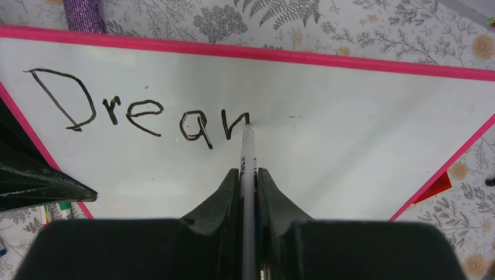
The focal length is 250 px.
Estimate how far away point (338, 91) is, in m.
0.166
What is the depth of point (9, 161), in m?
0.188
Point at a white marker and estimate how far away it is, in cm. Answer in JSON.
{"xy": [246, 179], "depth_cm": 12.6}
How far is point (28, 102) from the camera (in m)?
0.170
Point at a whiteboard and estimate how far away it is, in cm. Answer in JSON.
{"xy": [361, 129], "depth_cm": 19.0}
